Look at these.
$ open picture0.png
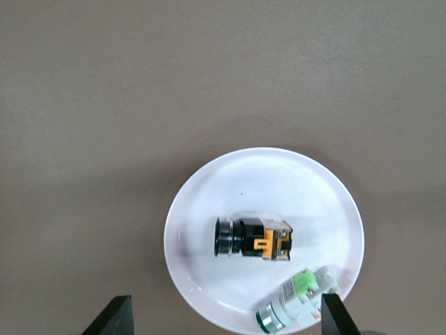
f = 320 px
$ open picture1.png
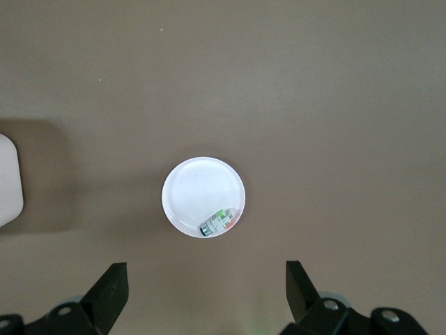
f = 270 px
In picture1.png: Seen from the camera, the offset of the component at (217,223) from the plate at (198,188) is 4.1 cm right, 7.4 cm down and 2.2 cm back.
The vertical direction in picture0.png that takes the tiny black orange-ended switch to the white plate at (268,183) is up.
